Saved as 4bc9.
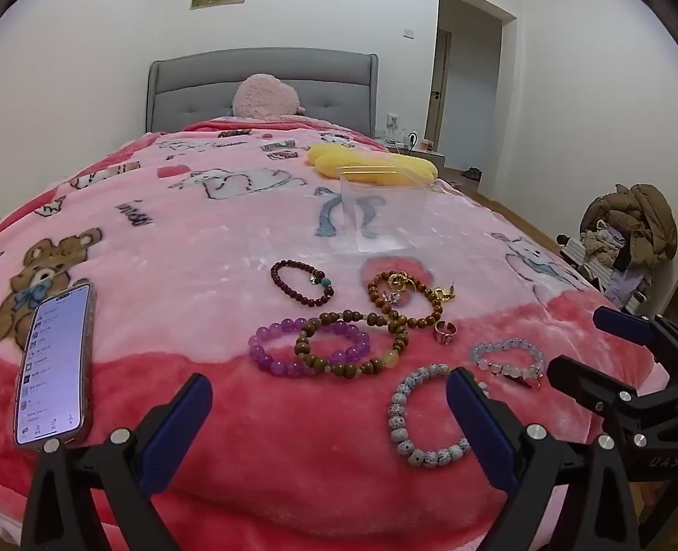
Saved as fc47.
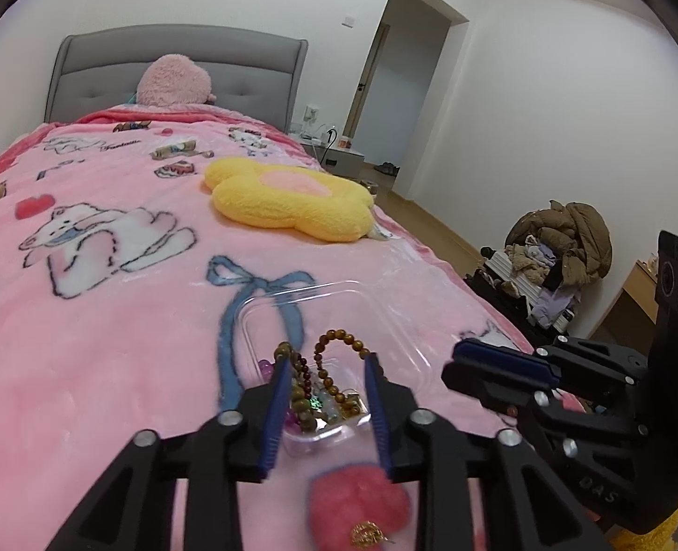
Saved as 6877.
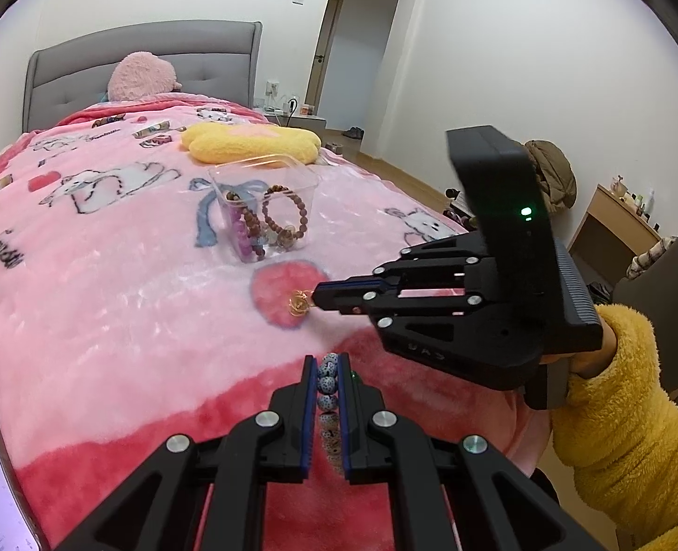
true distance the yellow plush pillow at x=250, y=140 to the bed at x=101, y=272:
40 cm
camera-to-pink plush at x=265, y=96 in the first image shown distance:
144 cm
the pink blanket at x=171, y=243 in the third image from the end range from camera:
28 cm
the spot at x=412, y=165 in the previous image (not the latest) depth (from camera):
255 cm
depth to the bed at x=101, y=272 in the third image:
20 cm
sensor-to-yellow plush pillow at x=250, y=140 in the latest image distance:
49 cm
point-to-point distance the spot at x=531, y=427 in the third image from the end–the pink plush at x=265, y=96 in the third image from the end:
184 cm
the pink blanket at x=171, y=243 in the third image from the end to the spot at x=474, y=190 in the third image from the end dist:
323 cm
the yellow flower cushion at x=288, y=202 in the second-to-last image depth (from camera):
40 cm
